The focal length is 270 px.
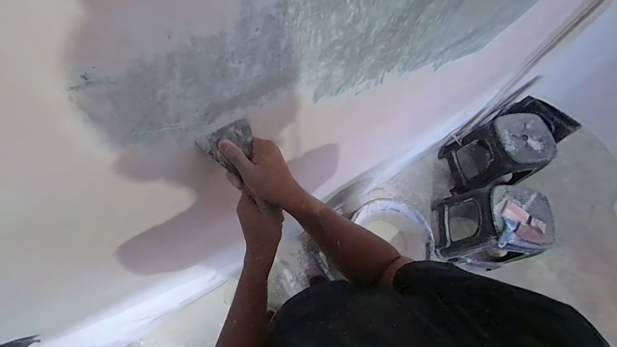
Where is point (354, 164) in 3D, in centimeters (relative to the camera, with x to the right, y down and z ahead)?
(28.2, -5.4, 167.3)

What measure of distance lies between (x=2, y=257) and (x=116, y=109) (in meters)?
0.658

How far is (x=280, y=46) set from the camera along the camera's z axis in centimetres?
29.5

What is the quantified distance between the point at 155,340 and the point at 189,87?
1605 mm

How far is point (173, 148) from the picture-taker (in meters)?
0.337

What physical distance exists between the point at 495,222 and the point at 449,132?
0.582 meters

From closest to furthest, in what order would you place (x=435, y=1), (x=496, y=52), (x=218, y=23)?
(x=218, y=23) → (x=435, y=1) → (x=496, y=52)

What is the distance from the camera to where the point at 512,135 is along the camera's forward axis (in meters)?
1.394

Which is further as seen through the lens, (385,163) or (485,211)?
(385,163)

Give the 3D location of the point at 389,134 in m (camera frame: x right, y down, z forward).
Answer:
(0.484, -0.233, 1.614)

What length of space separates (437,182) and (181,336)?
1.735 metres

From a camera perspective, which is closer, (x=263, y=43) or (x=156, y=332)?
(x=263, y=43)

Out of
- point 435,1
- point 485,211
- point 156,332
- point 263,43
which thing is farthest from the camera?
point 156,332

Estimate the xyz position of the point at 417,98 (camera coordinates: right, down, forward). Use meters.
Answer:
(0.584, -0.405, 1.461)

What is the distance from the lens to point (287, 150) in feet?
1.729

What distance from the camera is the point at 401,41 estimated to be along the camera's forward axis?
419 millimetres

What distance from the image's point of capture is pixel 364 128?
1.598 meters

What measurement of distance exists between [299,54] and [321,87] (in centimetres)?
9.1

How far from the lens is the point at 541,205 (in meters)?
1.240

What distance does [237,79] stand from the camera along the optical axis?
30.0cm

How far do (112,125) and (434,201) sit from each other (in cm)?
178.6

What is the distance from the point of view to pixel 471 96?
1389 mm

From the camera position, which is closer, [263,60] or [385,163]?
[263,60]
